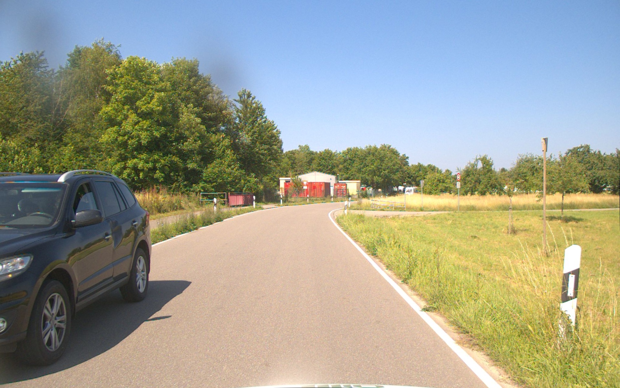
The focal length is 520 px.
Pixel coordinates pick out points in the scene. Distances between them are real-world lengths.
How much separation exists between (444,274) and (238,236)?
1156cm

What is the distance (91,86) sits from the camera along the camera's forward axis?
48.4 metres

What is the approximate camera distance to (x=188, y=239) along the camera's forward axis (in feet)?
55.8

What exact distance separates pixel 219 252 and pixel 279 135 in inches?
2002

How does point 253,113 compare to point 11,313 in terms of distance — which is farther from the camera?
point 253,113

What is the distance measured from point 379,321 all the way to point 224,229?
1538 cm

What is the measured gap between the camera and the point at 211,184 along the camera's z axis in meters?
46.2

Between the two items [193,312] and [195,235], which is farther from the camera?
[195,235]

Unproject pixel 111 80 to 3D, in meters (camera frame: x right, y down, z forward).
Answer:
(-17.91, -9.26, 45.84)

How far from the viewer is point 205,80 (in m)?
55.4

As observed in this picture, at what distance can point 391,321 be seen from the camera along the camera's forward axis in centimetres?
637

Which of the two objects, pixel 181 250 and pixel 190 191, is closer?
pixel 181 250

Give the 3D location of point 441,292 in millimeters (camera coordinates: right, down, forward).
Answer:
(1694, 1297, 6967)

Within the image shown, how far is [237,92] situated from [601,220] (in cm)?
4192

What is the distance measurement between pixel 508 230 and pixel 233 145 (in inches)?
1410

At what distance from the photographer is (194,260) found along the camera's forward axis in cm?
1159

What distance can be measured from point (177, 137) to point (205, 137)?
3.32 m

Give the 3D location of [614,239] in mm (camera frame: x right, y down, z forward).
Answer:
(14635, 2240, 25456)

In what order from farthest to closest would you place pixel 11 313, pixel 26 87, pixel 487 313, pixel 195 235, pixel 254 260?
pixel 26 87, pixel 195 235, pixel 254 260, pixel 487 313, pixel 11 313

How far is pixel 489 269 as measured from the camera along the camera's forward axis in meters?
14.0

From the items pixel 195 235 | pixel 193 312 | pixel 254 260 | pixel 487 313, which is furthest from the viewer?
pixel 195 235

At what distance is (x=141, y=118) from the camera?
144 feet

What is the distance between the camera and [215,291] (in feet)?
26.1
